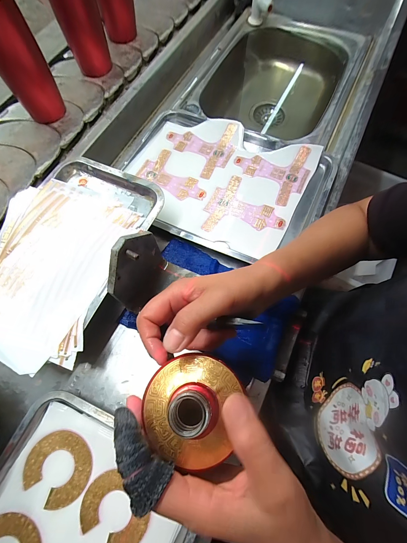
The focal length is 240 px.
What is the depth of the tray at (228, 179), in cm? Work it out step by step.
Edges: (129, 159), (306, 226)
Physical size ≈ 35.7 cm
Size in the image = sqrt((306 - 129)^2 + (226 - 159)^2) = 189 px
Distance = focal length * physical size / size in the image = 240 * 35.7 / 189 = 45.3 cm
